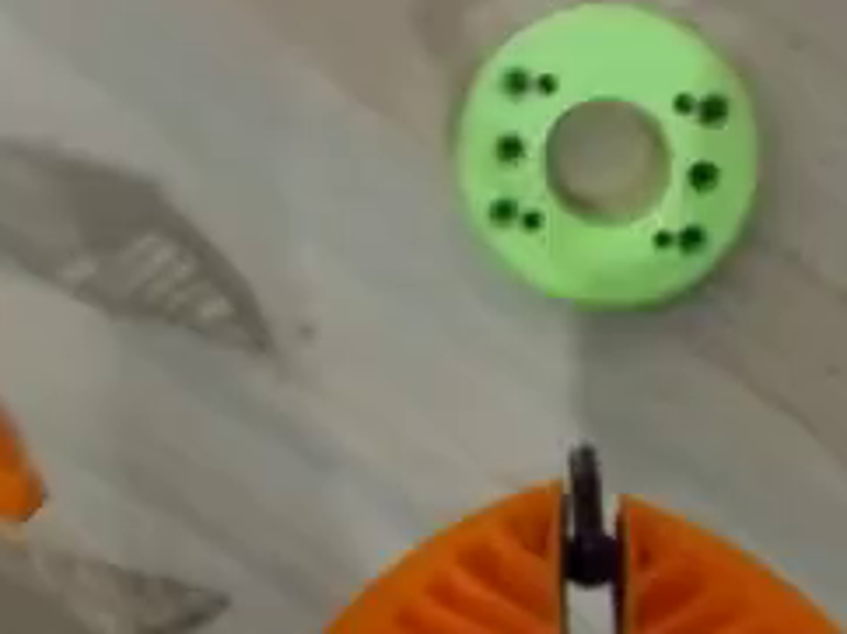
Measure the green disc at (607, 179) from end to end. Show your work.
Actual size ~ 8.7 cm
Opposite edges: (607, 5), (607, 306)
Size in the image = 306 - 5 = 301 px
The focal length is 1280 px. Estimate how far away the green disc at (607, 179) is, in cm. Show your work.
Depth = focal length * actual size / size in the image = 1280 * 8.7 / 301 = 37.0 cm
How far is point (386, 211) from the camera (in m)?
0.41
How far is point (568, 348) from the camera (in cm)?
42.2
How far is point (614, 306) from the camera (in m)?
0.41
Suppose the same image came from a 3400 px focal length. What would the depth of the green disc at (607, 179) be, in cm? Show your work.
Depth = focal length * actual size / size in the image = 3400 * 8.7 / 301 = 98.3 cm
